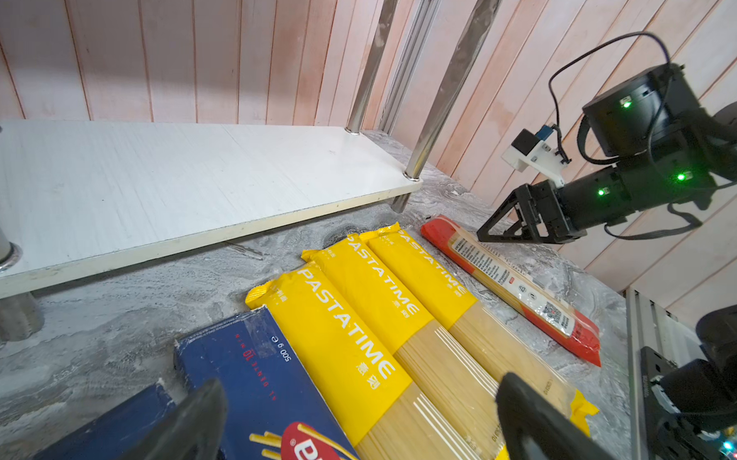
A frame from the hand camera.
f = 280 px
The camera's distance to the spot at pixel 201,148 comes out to 12 inches.
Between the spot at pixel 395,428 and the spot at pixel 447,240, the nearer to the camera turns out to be the spot at pixel 395,428.
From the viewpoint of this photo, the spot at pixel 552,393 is 11 inches away.
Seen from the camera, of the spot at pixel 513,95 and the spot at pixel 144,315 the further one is the spot at pixel 513,95.
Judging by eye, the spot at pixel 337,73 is 25 inches from the camera.
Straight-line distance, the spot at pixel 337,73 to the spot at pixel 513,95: 16 inches.
